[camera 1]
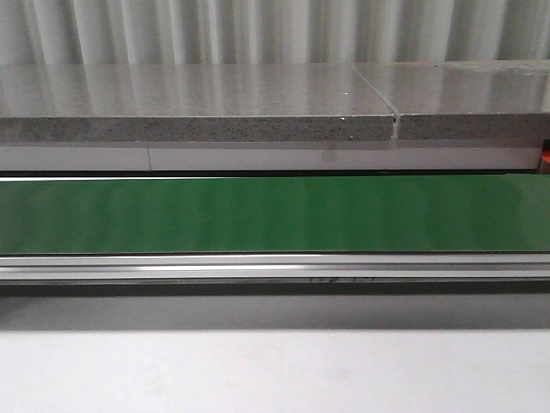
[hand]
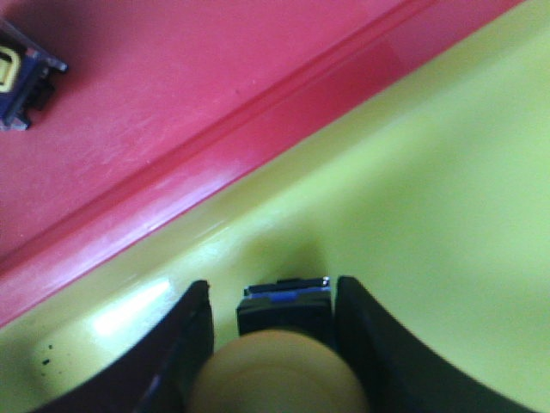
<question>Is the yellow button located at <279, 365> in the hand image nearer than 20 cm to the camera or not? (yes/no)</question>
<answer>Yes</answer>
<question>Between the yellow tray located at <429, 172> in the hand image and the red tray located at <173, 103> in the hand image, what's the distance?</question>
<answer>About 9.8 cm</answer>
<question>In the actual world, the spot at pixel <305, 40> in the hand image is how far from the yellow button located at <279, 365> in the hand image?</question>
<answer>About 11.4 cm</answer>
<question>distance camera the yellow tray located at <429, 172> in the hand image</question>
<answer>About 15.6 cm</answer>
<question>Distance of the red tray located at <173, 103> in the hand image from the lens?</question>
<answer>About 15.6 cm</answer>
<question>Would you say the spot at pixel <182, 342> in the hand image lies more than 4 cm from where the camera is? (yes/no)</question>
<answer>Yes</answer>
